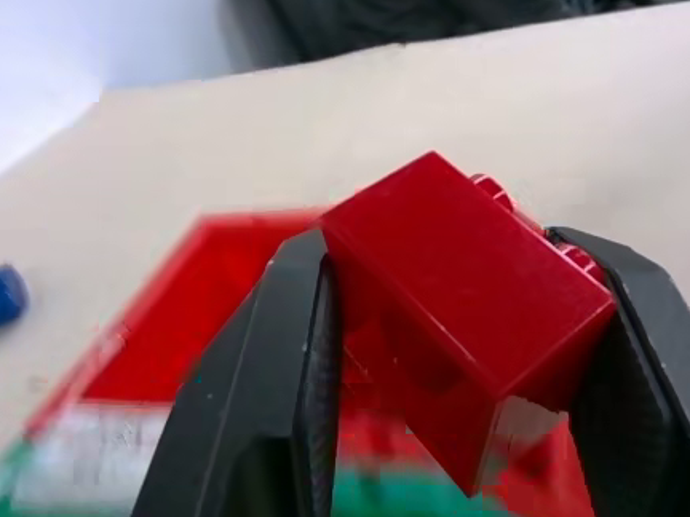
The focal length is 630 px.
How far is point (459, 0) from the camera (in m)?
0.958
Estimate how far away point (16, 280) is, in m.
0.433
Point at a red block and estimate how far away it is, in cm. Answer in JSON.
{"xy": [475, 323], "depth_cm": 7.3}
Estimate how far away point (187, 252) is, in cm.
26.7
